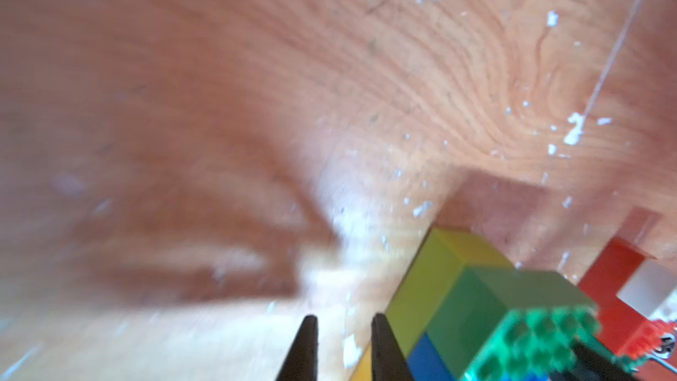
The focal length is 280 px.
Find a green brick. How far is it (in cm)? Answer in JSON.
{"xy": [510, 318], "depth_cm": 8.5}
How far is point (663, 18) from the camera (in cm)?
11.8
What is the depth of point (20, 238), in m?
0.062
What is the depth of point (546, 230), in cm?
15.6
